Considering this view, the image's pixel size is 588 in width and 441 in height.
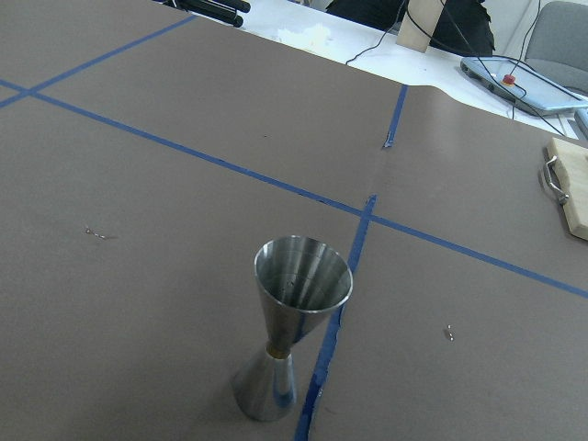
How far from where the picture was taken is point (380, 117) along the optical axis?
62.3cm

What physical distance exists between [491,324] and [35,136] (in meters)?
0.466

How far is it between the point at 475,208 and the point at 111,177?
1.292 ft

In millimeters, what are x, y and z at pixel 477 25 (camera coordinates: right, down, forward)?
(608, -658, 1418)

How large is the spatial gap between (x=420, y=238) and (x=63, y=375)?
1.075ft

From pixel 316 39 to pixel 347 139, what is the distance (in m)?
0.650

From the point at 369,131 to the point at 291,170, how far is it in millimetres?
165

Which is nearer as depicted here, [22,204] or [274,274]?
[274,274]

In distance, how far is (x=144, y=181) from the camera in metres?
0.410

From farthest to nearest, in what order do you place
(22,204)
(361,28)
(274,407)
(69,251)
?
(361,28)
(22,204)
(69,251)
(274,407)

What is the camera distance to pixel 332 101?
63.0 centimetres

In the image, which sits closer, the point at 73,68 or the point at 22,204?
the point at 22,204

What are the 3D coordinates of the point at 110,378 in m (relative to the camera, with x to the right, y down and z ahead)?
(-0.114, 0.097, 0.264)

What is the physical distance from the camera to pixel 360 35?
125.8 centimetres

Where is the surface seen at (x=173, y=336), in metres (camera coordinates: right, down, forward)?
(-0.083, 0.078, 0.294)

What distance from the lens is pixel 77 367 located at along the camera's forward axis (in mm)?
265

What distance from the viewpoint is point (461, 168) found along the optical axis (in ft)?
1.828

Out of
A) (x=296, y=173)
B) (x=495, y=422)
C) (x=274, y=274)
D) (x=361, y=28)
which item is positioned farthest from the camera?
(x=361, y=28)

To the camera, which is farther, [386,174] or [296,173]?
[386,174]

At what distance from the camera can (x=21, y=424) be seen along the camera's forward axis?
23.5 centimetres

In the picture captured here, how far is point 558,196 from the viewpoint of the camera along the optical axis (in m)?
0.545

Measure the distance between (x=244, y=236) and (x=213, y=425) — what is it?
0.167 metres

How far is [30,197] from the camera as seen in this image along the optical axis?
36.5 cm
